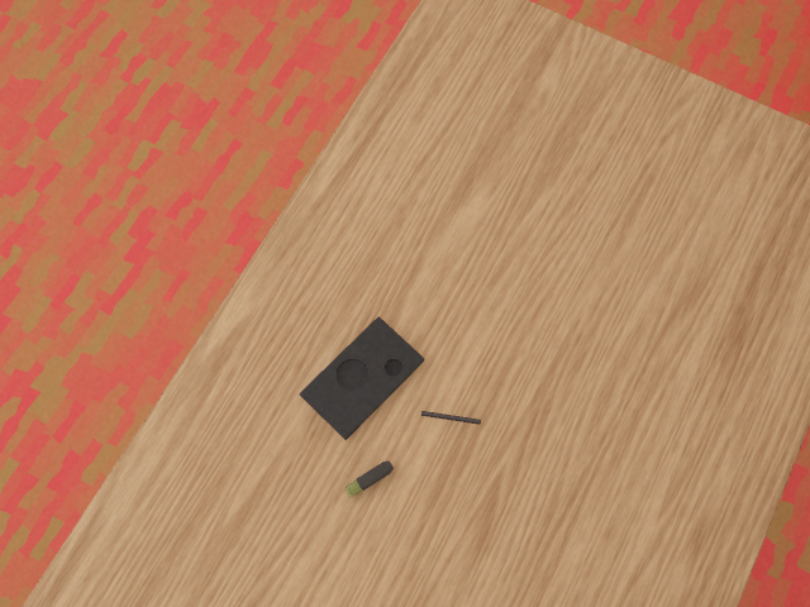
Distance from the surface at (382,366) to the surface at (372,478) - 12.6 cm
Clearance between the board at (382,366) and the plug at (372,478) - 4.3 cm
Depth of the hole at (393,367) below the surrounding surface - 0.7 cm
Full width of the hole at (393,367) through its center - 2.0 cm
